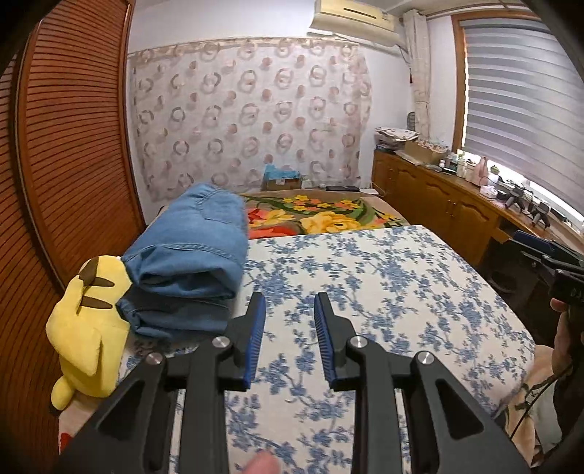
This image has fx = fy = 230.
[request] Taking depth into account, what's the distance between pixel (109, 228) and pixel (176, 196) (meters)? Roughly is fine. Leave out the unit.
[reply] 1.3
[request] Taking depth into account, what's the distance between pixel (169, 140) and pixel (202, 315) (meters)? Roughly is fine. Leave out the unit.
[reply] 2.0
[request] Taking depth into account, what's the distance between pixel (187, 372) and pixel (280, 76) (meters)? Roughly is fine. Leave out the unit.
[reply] 2.2
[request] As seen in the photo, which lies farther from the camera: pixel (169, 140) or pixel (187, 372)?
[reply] pixel (169, 140)
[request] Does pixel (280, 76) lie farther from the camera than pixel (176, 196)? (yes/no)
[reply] no
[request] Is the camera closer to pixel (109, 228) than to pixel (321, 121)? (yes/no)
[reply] yes
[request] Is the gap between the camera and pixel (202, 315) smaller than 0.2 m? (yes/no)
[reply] no
